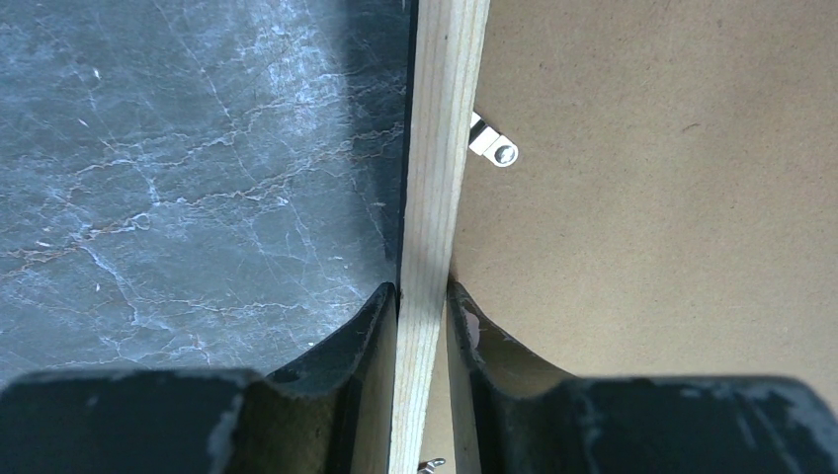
Operator: Please say if the metal clip at (490, 143) is on the left or right of the tool.
Robot: right
Operator: How far ahead of the fingertips is the metal clip at (490, 143), measured along the gripper's pointing direction in cm?
Robot: 1.7 cm
